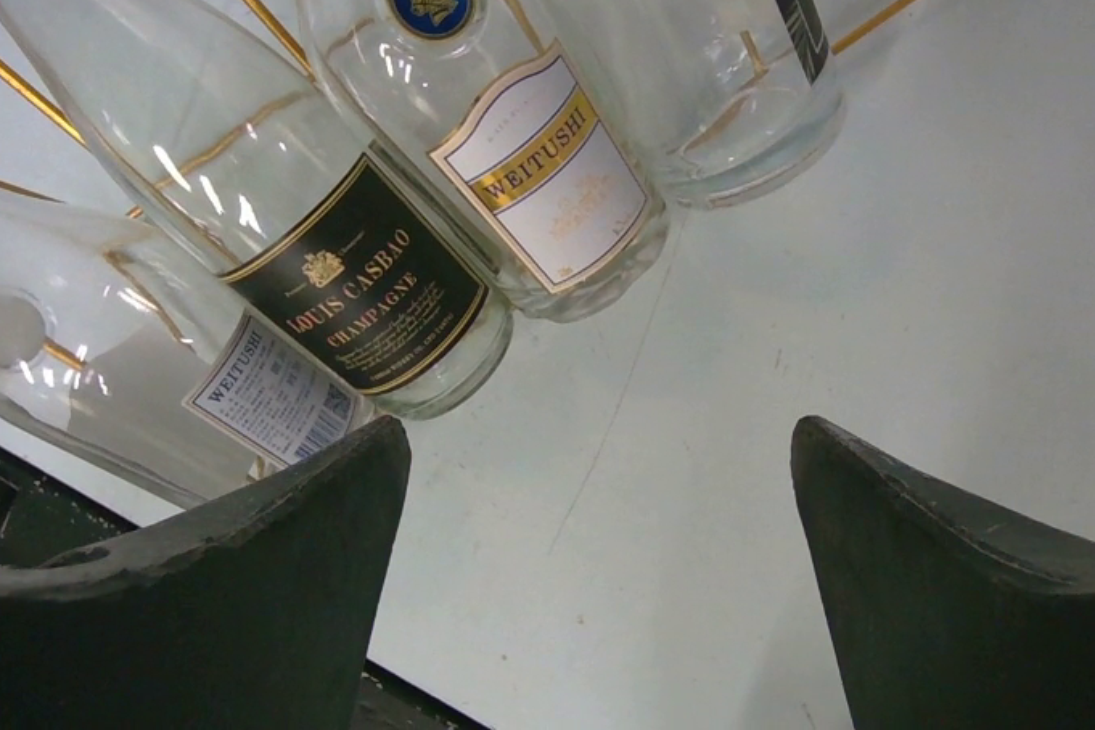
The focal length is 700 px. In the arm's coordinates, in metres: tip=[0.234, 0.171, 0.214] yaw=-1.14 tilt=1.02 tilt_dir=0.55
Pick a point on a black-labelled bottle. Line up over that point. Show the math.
Black-labelled bottle: pixel (362, 282)
Where the gripper would land: (679, 432)
Gap right in the picture ≈ -0.113 m
Gap up in the picture ≈ 0.058 m
Picture right, in the arm's axes = (cos(yaw), sin(yaw)) = (cos(-1.14), sin(-1.14)) = (0.418, -0.909)
Picture up, in the arm's axes = (-sin(yaw), cos(yaw)) = (0.909, 0.418)
Move = gap right × picture right + gap up × picture up = -0.113 × (0.418, -0.909) + 0.058 × (0.909, 0.418) = (0.005, 0.127) m
New position = tip + move = (0.234, 0.171) + (0.005, 0.127) = (0.239, 0.298) m
Length of the move = √(0.005² + 0.127²) = 0.127 m
Lined up before the move (within 0.02 m)? 0.127 ≥ 0.02, so no
